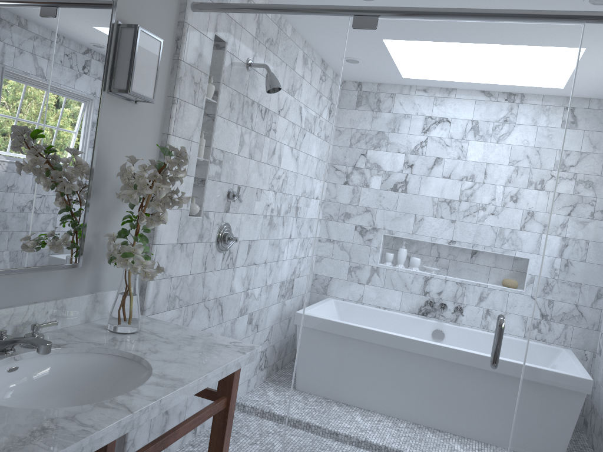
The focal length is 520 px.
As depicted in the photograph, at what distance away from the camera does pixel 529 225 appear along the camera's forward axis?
19.4ft

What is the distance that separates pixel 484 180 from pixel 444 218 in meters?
0.69

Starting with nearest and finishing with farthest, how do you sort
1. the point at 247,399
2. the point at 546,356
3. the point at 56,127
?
the point at 56,127 < the point at 247,399 < the point at 546,356

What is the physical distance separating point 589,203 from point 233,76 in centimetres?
431

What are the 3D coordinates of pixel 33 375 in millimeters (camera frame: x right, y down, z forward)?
(-829, 464, 1618)

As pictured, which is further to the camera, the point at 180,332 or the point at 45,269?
the point at 180,332

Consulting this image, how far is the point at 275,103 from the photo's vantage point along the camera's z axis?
623cm

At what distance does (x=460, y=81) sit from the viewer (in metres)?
6.65

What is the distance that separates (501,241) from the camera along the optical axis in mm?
5892

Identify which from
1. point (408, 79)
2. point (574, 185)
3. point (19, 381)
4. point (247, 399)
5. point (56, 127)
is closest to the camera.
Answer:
point (19, 381)

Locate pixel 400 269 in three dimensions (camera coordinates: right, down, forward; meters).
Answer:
(1.14, 0.50, 5.97)

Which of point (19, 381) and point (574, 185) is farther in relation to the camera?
point (574, 185)

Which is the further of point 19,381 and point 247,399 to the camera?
point 247,399

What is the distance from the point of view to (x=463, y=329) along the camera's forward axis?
5.52m

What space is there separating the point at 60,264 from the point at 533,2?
235 cm

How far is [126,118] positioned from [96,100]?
21 centimetres

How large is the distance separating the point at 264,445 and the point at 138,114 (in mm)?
3272

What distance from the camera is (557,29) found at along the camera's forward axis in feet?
18.7

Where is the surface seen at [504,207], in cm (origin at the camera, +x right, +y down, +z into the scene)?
(236, -22, 605)

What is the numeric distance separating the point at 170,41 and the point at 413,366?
369 cm

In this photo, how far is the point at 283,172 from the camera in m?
6.05

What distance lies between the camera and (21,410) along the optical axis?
4.00ft

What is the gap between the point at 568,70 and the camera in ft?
20.6
